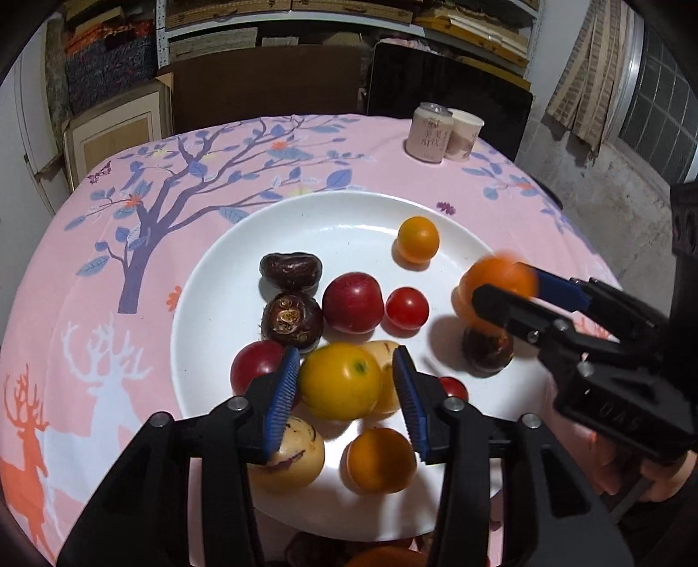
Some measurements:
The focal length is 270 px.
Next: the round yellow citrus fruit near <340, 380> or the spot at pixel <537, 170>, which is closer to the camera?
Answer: The nearer one is the round yellow citrus fruit near <340, 380>.
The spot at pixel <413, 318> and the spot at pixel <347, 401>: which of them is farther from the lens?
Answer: That would be the spot at pixel <413, 318>.
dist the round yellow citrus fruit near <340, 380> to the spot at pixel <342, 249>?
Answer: Looks like 13.5 cm.
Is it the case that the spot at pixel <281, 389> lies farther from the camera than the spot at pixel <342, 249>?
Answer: no
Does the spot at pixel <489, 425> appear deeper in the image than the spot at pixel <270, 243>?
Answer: no
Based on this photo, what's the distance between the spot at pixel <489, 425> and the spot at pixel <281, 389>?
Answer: Around 7.3 cm.
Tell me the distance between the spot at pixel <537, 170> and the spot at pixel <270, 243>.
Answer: Looks like 173.0 cm.
